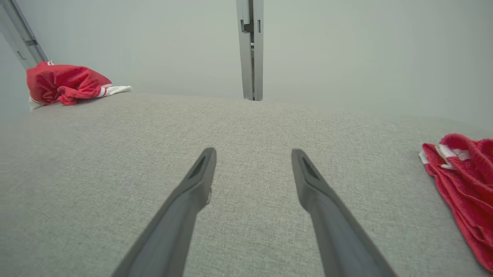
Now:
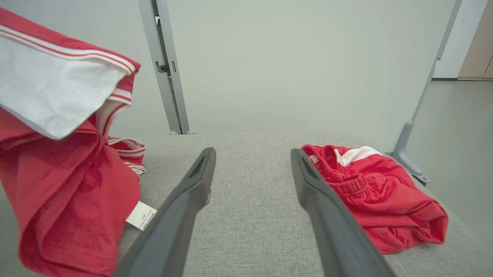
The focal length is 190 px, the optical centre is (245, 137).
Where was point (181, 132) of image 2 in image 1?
[253, 99]
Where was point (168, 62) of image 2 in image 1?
[254, 21]
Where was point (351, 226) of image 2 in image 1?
on the gripper
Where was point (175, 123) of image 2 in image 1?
[249, 89]
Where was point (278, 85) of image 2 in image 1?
[379, 56]
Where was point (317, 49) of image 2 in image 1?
[446, 12]
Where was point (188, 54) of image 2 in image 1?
[277, 11]
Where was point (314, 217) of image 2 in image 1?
on the gripper
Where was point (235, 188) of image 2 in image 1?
[347, 173]
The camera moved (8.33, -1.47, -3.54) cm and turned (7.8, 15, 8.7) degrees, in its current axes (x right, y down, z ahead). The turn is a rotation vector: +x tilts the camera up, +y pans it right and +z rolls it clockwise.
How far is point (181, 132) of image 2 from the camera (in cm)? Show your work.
Match in image 1: (253, 99)
Lens distortion: small
Corrected for the turn = (253, 99) rotated by (-7.8, -15, -8.7) degrees = (199, 128)
Disparity in x = 199 - 181 = 18 px
Pixels from centre = 199 - 245 = -46 px
Depth = (focal length * move right - pixels from centre * move ahead) / disparity = (190 * 8.33 - (-46) * (-3.54)) / 18 = (1582.7 - 162.84) / 18 = 1419.86 / 18 = 78.9 cm
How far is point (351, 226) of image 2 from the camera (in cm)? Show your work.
Match in image 1: it moves with the camera, so can't triangulate
Estimated depth ~ 6.2 cm
